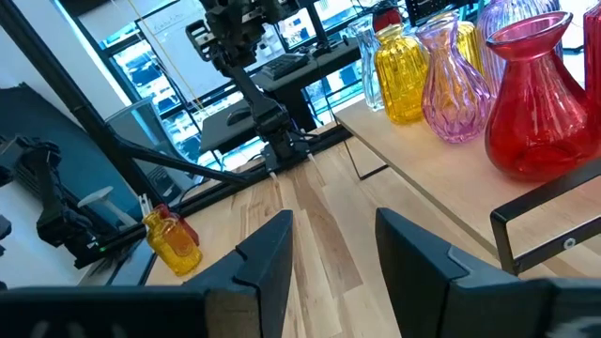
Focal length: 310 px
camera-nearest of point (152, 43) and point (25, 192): point (25, 192)
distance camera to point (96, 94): 3.15 m
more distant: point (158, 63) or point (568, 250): point (158, 63)
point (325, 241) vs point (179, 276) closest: point (325, 241)
